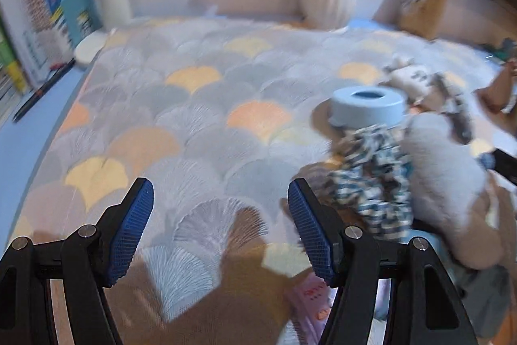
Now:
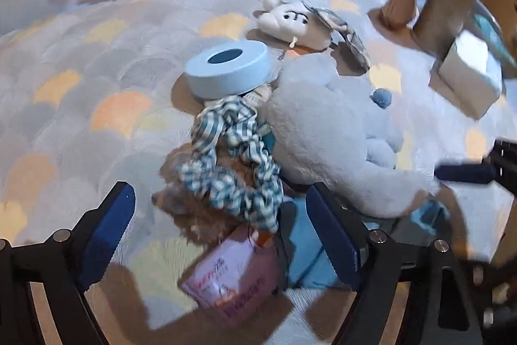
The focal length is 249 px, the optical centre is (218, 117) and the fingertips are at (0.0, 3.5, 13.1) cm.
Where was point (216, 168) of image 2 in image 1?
[365, 180]
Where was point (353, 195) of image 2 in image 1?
[458, 234]
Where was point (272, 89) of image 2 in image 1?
[405, 132]
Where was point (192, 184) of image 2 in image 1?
[341, 188]
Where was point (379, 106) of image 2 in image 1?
[483, 167]
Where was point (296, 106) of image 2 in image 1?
[435, 143]
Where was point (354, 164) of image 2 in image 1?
[464, 206]
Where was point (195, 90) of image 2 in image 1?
[336, 118]
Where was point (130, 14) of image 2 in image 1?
[273, 38]
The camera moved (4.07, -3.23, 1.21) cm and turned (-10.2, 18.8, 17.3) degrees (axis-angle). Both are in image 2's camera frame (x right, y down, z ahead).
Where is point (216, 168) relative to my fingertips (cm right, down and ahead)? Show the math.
In image 1: (365, 180)
Lens distortion: noticeable, but triangulation still works here
With the camera's turn undone = (365, 180) rotated by (10.2, -18.8, -17.3) degrees = (273, 101)
Shift in y = 101 − 168 = -67 px
Pixels from centre = 101 − 117 = -16 px
Depth = (focal length × move down − pixels from centre × move ahead) / shift = (249 × (-3.23) − (-16) × 1.21) / (-67) = (-804.27 − (-19.36)) / (-67) = -784.91 / (-67) = 11.7 cm
Right of the camera = (x − centre x) × depth / focal length = (216 − 218) × 11.7 / 249 = -0.1 cm
Down from the camera = (y − centre y) × depth / focal length = (168 − 117) × 11.7 / 249 = 2.4 cm
Offset = (right, down, depth) − fingertips = (-0.1, 2.4, 11.7) − (0.0, 3.5, 13.1) = (-0.1, -1.1, -1.4) cm
Between the fingers? maybe
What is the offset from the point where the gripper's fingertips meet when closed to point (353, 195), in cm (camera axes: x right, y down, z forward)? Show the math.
In image 1: (458, 234)
Lens distortion: too large to triangulate
Depth ≈ 11.6 cm
Right of the camera ≈ 7.3 cm
Down from the camera ≈ 4.2 cm
Offset = (right, down, depth) − fingertips = (7.3, 4.2, 11.6) − (0.0, 3.5, 13.1) = (7.3, 0.7, -1.5) cm
Between the fingers? no
